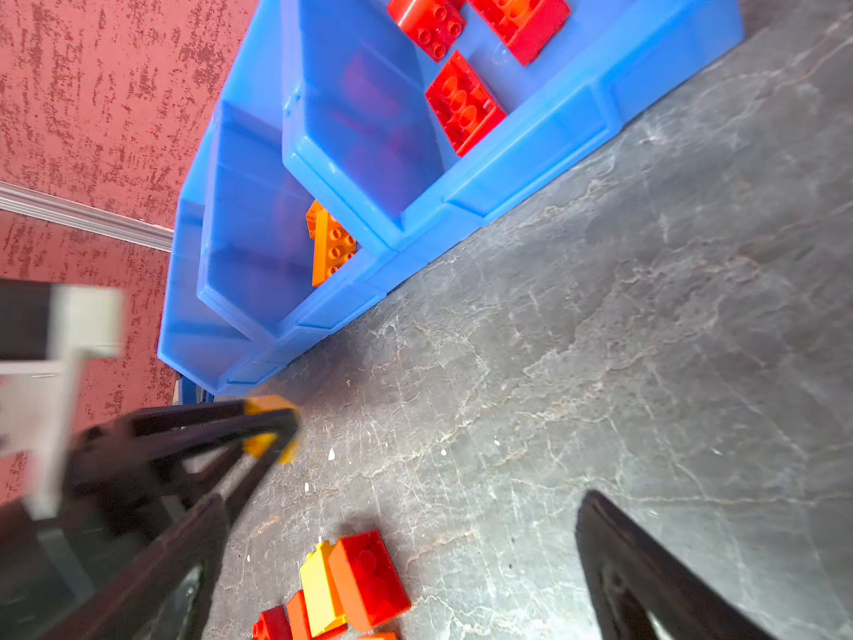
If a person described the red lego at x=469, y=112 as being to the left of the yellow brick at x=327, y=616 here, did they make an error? Yes.
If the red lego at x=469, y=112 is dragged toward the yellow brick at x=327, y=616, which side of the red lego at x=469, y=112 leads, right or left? Left.
